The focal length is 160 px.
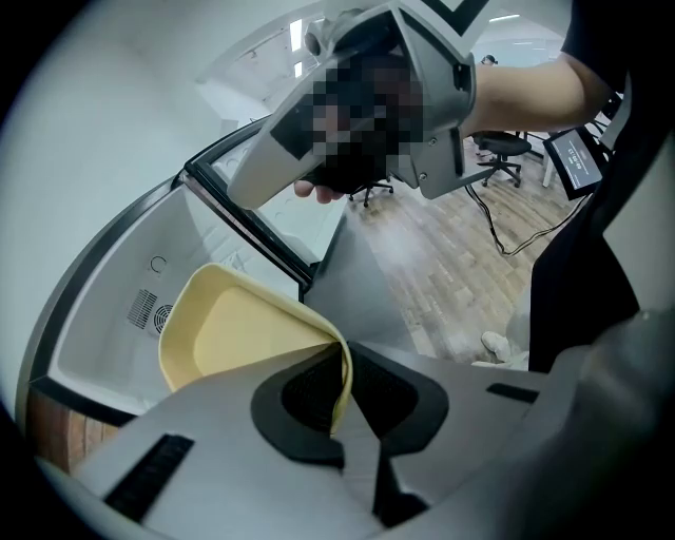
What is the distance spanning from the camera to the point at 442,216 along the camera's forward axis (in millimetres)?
1396

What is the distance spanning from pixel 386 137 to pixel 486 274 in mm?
1365

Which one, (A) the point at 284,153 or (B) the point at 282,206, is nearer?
(A) the point at 284,153

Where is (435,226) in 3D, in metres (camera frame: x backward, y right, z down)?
(-1.376, 0.921, -0.398)

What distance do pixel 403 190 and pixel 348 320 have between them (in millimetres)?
2090

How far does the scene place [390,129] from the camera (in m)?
0.061

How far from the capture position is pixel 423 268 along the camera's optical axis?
120.6 cm

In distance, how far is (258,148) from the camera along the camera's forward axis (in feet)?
0.208

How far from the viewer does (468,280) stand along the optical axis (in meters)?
0.974

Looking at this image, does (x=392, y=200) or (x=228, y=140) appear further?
(x=392, y=200)

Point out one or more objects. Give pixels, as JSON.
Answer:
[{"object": "container", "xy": [237, 331]}]

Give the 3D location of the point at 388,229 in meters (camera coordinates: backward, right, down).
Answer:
(-1.636, 0.525, -0.408)

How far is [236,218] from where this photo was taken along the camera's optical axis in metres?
0.325

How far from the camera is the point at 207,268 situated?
0.429 ft

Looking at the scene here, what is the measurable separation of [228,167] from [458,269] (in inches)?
55.73

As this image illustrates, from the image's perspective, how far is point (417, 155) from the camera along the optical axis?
0.078 metres

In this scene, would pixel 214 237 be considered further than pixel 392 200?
No

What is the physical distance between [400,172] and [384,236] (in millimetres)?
1592
